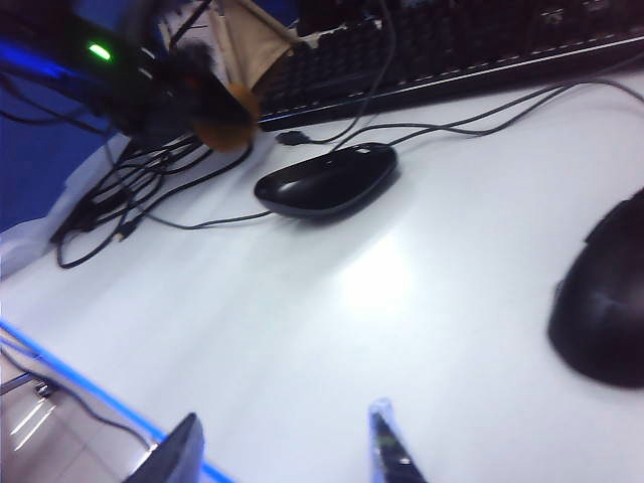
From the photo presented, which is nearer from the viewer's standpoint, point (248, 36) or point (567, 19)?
point (567, 19)

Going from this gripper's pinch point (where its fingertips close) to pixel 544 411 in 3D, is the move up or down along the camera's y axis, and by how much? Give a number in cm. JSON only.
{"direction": "down", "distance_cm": 3.5}

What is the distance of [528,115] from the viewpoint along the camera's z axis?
345mm

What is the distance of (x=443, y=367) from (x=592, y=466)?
0.072 metres

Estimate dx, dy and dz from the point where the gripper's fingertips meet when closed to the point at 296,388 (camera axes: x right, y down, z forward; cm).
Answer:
(-0.8, 4.5, 15.7)

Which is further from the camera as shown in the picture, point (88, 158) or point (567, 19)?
point (88, 158)

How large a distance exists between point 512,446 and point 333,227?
0.194m

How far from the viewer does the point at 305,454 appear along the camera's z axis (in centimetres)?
22.3

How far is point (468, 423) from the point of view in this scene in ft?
0.666

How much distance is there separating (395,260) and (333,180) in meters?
0.075

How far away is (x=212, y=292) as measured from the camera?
0.347 m

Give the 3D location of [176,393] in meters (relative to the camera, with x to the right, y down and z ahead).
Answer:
(-0.094, 0.096, 0.287)

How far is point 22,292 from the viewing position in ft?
1.584

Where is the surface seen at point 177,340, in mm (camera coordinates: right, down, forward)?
(-106, 71, 323)

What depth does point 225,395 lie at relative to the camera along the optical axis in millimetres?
270

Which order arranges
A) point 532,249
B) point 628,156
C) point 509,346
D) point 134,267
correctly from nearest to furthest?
point 509,346, point 532,249, point 628,156, point 134,267

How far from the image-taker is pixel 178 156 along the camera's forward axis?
564mm

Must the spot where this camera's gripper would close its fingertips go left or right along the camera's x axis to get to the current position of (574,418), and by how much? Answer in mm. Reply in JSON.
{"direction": "right", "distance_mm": 109}

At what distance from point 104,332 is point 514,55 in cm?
39.4

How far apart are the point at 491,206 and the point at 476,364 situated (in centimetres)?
11.3

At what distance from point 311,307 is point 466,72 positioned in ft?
0.785

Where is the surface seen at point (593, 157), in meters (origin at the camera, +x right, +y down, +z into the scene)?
(0.166, -0.052, 0.287)

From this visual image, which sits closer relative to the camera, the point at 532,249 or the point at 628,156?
the point at 532,249

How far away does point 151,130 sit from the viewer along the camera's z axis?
387 mm

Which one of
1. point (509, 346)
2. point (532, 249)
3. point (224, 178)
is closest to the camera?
point (509, 346)

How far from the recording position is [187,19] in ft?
1.709

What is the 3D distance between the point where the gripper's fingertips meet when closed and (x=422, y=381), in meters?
0.145
